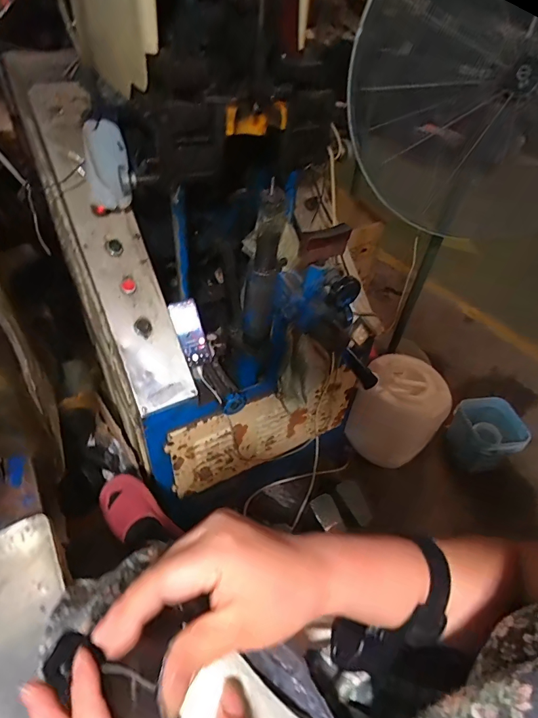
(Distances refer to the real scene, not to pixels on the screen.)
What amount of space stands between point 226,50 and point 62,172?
40.0cm

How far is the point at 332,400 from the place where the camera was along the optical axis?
1206 millimetres

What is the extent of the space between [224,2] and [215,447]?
882mm

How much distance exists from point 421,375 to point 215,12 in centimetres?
117.1

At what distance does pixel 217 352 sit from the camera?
1002 mm

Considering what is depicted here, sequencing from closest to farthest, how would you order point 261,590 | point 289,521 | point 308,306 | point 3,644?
point 261,590 → point 3,644 → point 308,306 → point 289,521

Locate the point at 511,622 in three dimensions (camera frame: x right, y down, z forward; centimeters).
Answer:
(16.4, 17.8, 27.8)

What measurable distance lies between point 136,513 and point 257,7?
0.884 meters

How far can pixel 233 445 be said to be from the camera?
1.057 meters

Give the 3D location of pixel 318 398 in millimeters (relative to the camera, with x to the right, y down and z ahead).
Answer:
(140, 112, 1145)

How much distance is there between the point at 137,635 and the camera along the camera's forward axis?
22.3cm

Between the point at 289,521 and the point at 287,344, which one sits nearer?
the point at 287,344

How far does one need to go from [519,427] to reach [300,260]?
1.247 m

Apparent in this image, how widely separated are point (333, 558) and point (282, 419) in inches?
32.61

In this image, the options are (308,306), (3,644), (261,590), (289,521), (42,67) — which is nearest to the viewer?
(261,590)

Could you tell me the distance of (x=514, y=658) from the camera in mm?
260

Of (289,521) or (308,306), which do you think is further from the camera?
(289,521)

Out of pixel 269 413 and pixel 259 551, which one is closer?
pixel 259 551

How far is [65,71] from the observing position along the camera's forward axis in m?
0.845

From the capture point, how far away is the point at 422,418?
1.355m

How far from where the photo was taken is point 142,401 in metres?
0.837

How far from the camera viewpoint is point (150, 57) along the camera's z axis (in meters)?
0.639

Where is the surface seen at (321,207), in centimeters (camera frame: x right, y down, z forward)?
(13.8, -39.4, 104.7)
